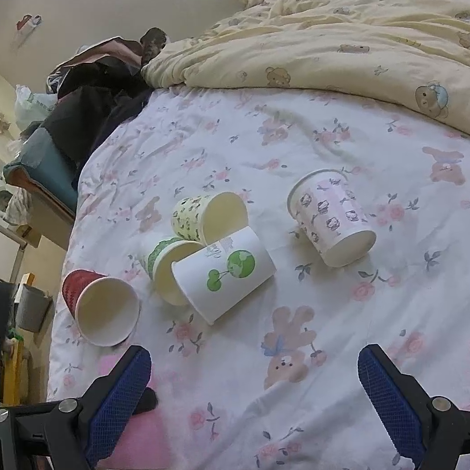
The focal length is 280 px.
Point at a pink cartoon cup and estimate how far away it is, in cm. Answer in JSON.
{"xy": [332, 225], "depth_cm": 21.7}
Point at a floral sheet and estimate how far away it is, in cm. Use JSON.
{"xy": [421, 296], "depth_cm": 20.3}
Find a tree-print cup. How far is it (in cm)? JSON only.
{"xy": [225, 274], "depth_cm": 23.4}
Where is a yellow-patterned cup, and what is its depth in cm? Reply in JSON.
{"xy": [207, 216], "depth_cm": 27.4}
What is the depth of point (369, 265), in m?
0.242
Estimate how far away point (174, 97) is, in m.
0.645
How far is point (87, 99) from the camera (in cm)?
69.6
